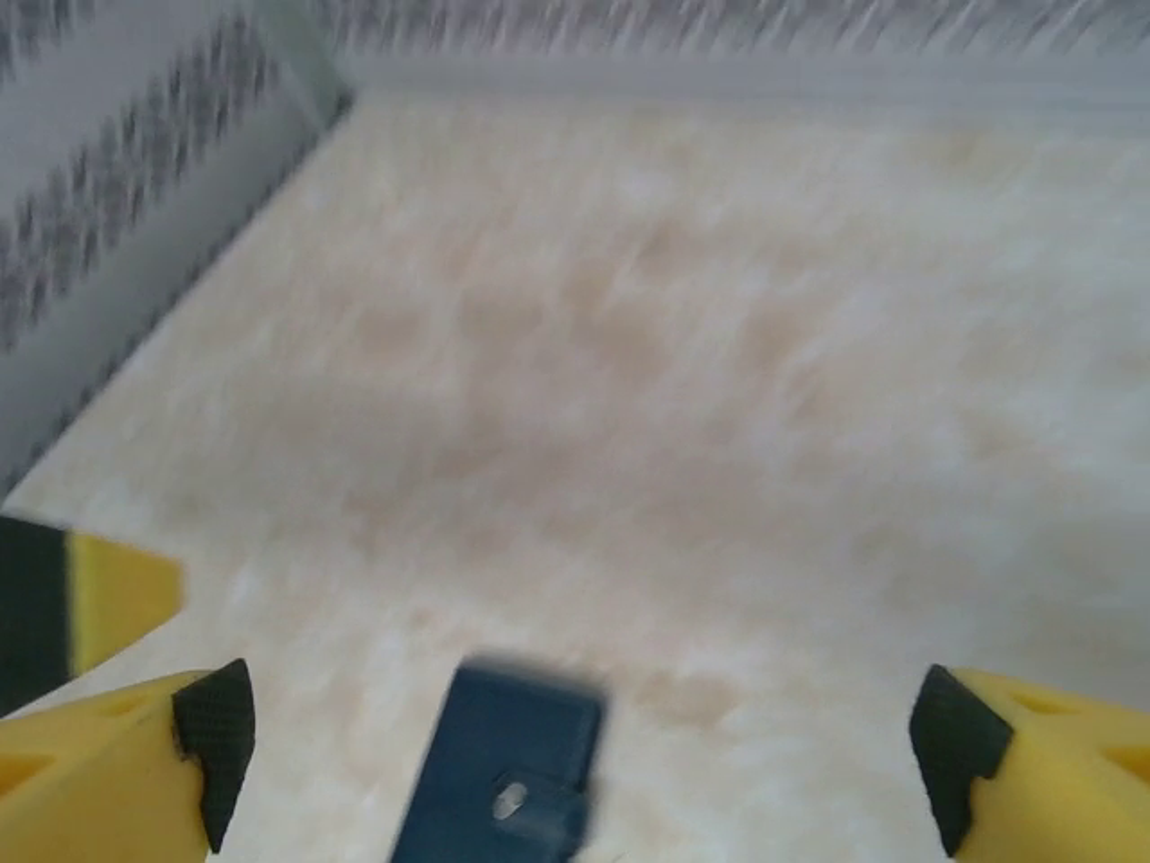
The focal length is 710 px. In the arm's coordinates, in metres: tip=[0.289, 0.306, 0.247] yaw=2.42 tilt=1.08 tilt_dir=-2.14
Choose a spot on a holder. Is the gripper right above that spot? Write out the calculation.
Holder: pixel (504, 765)
Spot straight below the gripper: (736, 854)
Offset right in the image ≈ -0.095 m
Offset up in the image ≈ 0.035 m
Image right, in the arm's axes = (cos(yaw), sin(yaw)) = (cos(2.42), sin(2.42)) = (-0.751, 0.661)
Image up, in the arm's axes = (-sin(yaw), cos(yaw)) = (-0.661, -0.751)
Move = offset right × image right + offset up × image up = -0.095 × (-0.751, 0.661) + 0.035 × (-0.661, -0.751) = (0.048, -0.089) m
New position = tip + move = (0.289, 0.306) + (0.048, -0.089) = (0.337, 0.217) m
Length of the move = √(0.048² + (-0.089)²) = 0.101 m
Lined up (within 0.02 m)? 0.101 ≥ 0.02, so no
